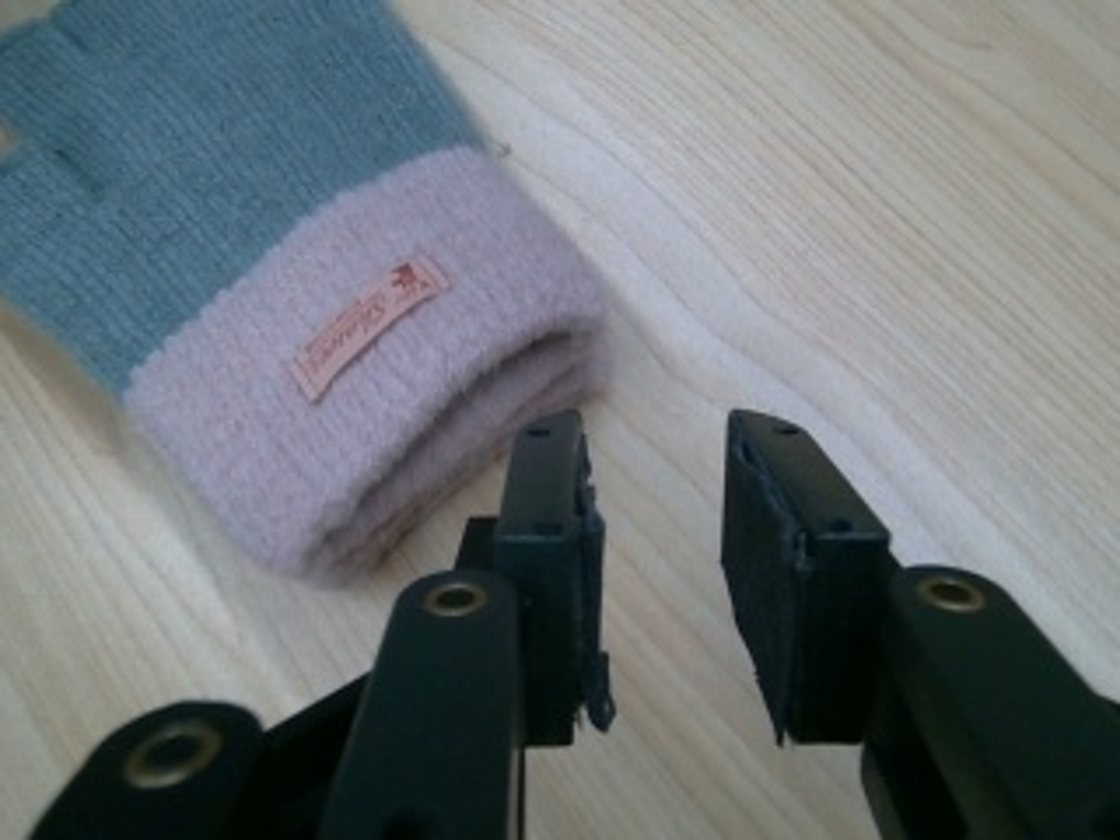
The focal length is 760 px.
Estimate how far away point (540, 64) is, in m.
0.194
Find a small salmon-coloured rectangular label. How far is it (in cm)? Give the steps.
Location: (414, 281)
Endpoints: (299, 381), (432, 266)
Span in pixels = √((432 - 299)² + (381 - 266)²) = 176 px
Physical span ≈ 3.0 cm
Distance = focal length · physical span / span in pixels = 760 · 3.0 / 176 = 13.0 cm
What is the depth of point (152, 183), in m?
0.163
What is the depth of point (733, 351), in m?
0.174
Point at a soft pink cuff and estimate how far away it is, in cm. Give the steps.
Location: (320, 474)
Endpoints: (206, 495), (549, 224)
Span in pixels = √((549 - 206)² + (495 - 224)²) = 437 px
Physical span ≈ 7.7 cm
Distance = focal length · physical span / span in pixels = 760 · 7.7 / 437 = 13.4 cm
